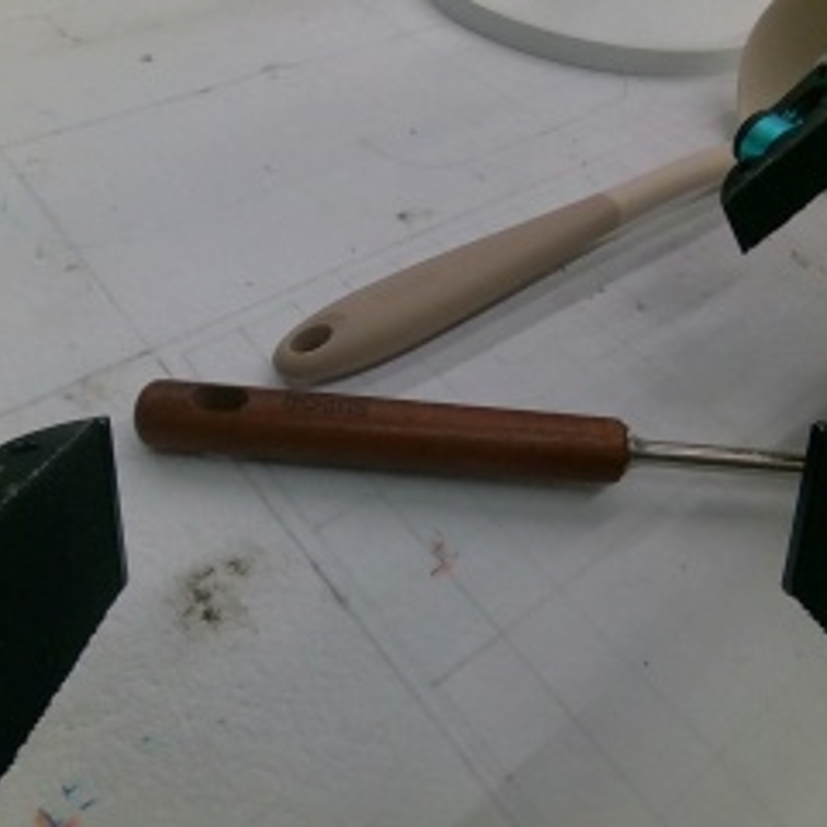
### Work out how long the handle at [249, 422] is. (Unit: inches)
5.0 in

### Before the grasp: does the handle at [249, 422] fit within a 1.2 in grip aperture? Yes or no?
yes

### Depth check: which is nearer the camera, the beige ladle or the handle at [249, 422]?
the handle

